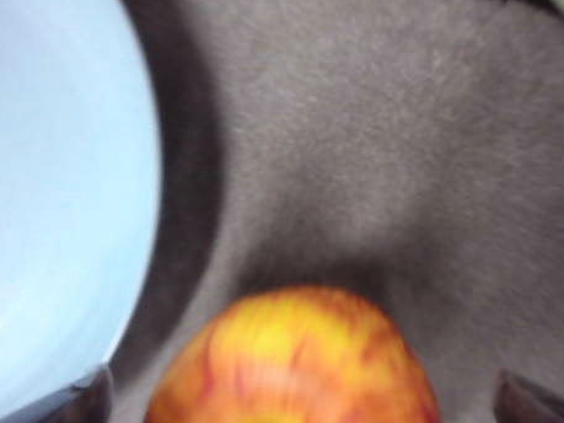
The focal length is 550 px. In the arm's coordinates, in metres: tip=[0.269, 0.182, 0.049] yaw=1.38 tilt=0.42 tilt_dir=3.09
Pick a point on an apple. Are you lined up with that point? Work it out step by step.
Apple: at (290, 415)
Where the gripper would land: (305, 384)
Error right in the picture ≈ -0.002 m
Error up in the picture ≈ -0.002 m
Picture right, in the arm's axes = (cos(yaw), sin(yaw)) = (cos(1.38), sin(1.38)) = (0.190, 0.982)
Picture up, in the arm's axes = (-sin(yaw), cos(yaw)) = (-0.982, 0.190)
Move = error right · picture right + error up · picture up = -0.002 · (0.190, 0.982) + (-0.002) · (-0.982, 0.190) = (0.002, -0.002) m
Goal = tip + move = (0.269, 0.182) + (0.002, -0.002) = (0.271, 0.180) m
Distance to move = √(0.002² + (-0.002)²) = 0.003 m
Lined up (within 0.02 m)? 0.003 < 0.02, so yes
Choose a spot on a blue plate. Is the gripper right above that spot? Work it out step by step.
Blue plate: at (3, 205)
Where the gripper would land: (305, 384)
Error right in the picture ≈ -0.096 m
Error up in the picture ≈ 0.050 m
Picture right, in the arm's axes = (cos(yaw), sin(yaw)) = (cos(1.38), sin(1.38)) = (0.190, 0.982)
Picture up, in the arm's axes = (-sin(yaw), cos(yaw)) = (-0.982, 0.190)
Move = error right · picture right + error up · picture up = -0.096 · (0.190, 0.982) + 0.050 · (-0.982, 0.190) = (-0.067, -0.085) m
Goal = tip + move = (0.269, 0.182) + (-0.067, -0.085) = (0.202, 0.097) m
Distance to move = √((-0.067)² + (-0.085)²) = 0.108 m
Lined up (within 0.02 m)? 0.108 ≥ 0.02, so no
